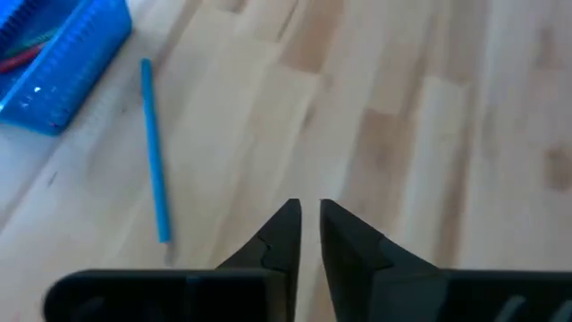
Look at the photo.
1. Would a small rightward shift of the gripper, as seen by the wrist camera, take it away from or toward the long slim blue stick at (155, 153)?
away from
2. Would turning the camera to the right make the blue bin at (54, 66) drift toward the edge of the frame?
yes
